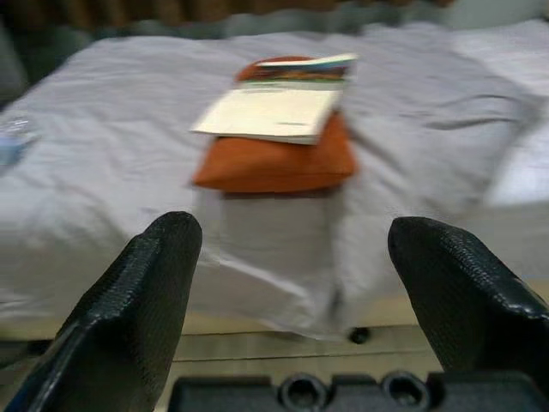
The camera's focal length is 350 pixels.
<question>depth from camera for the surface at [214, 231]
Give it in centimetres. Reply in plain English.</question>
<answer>The surface at [214, 231] sits 56.8 centimetres from the camera.</answer>
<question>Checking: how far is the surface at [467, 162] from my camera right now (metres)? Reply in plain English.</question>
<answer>Relative to the camera, the surface at [467, 162] sits at a depth of 0.546 metres.</answer>
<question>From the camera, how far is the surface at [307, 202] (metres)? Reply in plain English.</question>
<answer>Along the camera's viewing axis, the surface at [307, 202] is 0.547 metres out.</answer>
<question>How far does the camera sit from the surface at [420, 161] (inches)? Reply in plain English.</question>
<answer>The depth of the surface at [420, 161] is 21.2 inches.</answer>
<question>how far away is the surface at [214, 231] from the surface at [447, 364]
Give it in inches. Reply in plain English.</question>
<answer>The surface at [447, 364] and the surface at [214, 231] sit about 20.1 inches from each other.</answer>
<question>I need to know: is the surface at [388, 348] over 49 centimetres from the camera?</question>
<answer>yes</answer>
